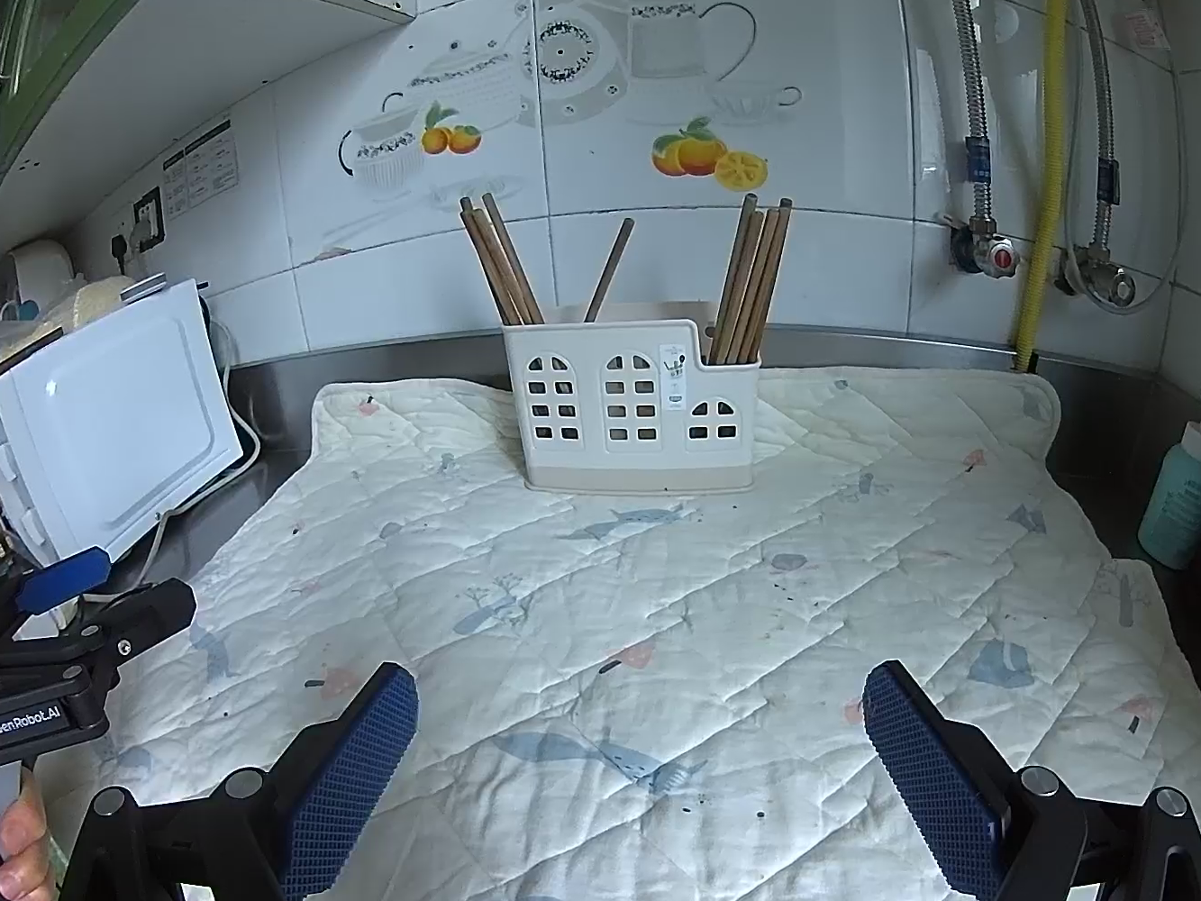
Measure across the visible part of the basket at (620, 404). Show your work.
Real span ≈ 18.7 cm
Edges: (516, 403), (756, 395)
Span in the image = √((756 − 516)² + (403 − 395)²) = 240 px
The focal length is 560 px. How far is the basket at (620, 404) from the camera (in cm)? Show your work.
Distance = focal length × real span ÷ span in the image = 560 × 18.7 ÷ 240 = 43.6 cm
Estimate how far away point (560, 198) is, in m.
0.45
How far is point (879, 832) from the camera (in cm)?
19.1
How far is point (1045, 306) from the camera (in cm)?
39.5
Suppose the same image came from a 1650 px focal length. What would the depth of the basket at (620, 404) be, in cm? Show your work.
Distance = focal length × real span ÷ span in the image = 1650 × 18.7 ÷ 240 = 128.6 cm
